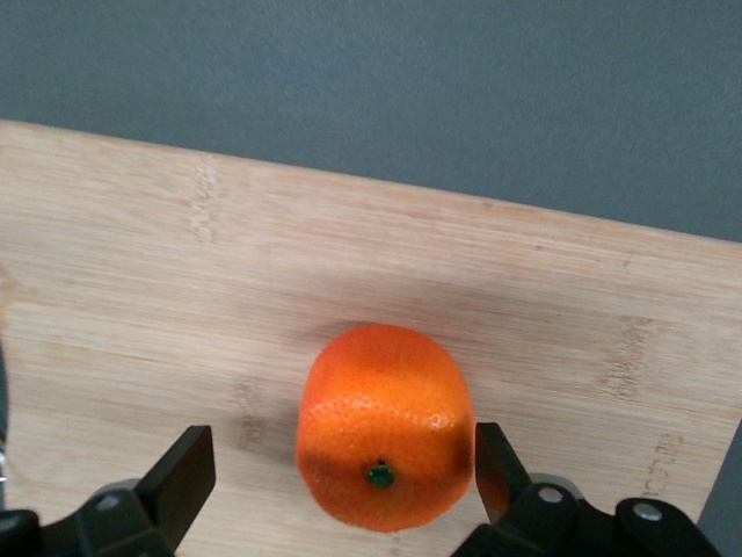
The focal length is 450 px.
Forward gap along the tool axis between gripper tips and the wooden cutting board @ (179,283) in metres? -> 0.031
In this image, how far are the gripper's fingertips from the orange in metres? -> 0.031
which way in the cam pic up or down so the jaws face the wooden cutting board -> up
left or right of the jaws: the wooden cutting board -> left
